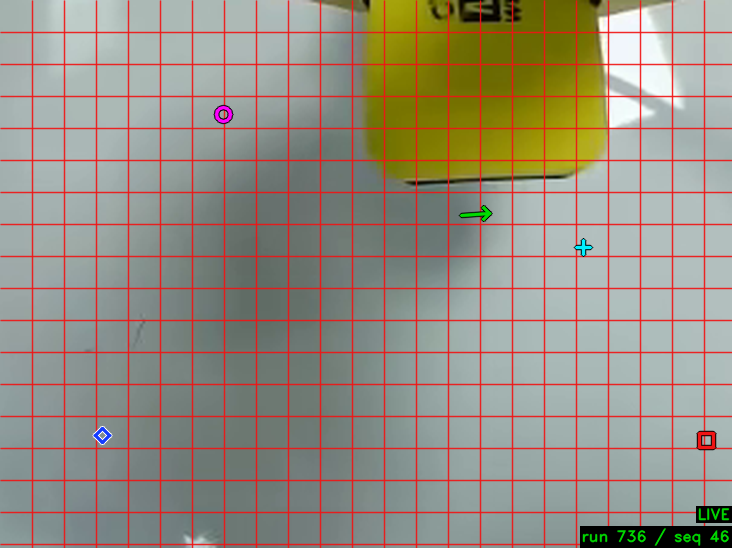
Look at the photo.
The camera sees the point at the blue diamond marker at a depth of 9 inches.
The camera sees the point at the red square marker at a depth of 7 inches.
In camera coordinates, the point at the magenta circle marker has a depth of 8 inches.
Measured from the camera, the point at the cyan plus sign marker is 7 inches away.
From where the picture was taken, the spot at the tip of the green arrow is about 7 inches away.
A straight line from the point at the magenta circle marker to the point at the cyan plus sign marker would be 6 inches long.
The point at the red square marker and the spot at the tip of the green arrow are 5 inches apart.
